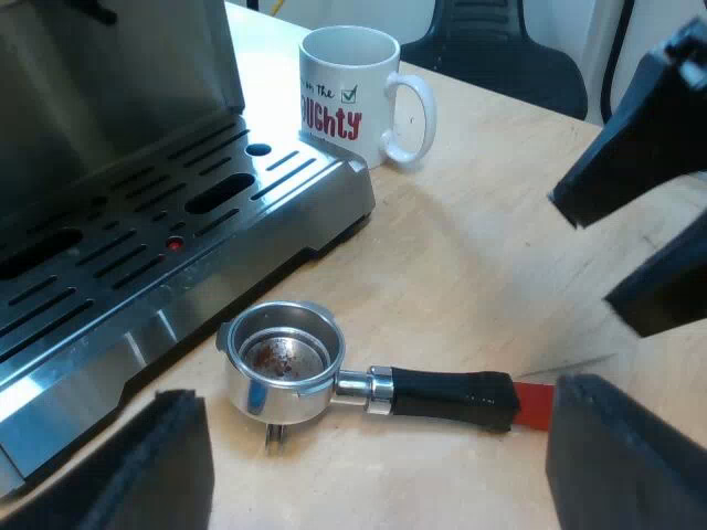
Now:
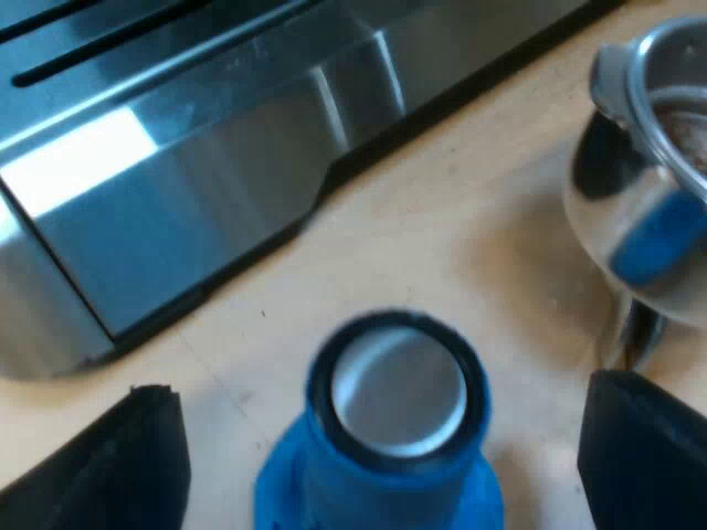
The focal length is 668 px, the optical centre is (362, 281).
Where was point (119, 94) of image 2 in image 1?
[21, 373]
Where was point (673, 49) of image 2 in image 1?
[257, 317]
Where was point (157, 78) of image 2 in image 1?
[38, 362]
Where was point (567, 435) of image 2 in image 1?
[248, 488]
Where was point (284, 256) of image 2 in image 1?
[109, 431]
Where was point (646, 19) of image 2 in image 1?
[304, 276]
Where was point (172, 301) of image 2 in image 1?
[51, 460]
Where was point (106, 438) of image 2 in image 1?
on the gripper
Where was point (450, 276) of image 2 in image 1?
hidden
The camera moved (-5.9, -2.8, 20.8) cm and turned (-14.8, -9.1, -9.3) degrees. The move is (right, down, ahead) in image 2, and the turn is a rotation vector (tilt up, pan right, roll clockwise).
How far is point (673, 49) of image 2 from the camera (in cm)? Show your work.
Same point in image 1: (257, 317)
Lens distortion: small
Corrected for the turn = (257, 317) rotated by (14.8, 9.1, 9.3) degrees = (373, 134)
Parallax in x = 373 - 673 = -300 px
Pixels from centre = 373 - 362 = 11 px
Depth = (focal length * move right - pixels from centre * move ahead) / parallax = (668 * (-5.9) - 11 * 20.8) / (-300) = (-3941.2 - 228.8) / (-300) = -4170 / (-300) = 13.9 cm
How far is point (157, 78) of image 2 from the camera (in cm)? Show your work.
Same point in image 1: (38, 362)
Lens distortion: small
Corrected for the turn = (38, 362) rotated by (14.8, 9.1, 9.3) degrees = (163, 147)
Parallax in y = 147 - 78 = 69 px
Pixels from centre = 147 - 281 = -134 px
Depth = (focal length * move down - pixels from centre * move ahead) / parallax = (668 * (-2.8) - (-134) * 20.8) / 69 = (-1870.4 - (-2787.2)) / 69 = 916.8 / 69 = 13.3 cm
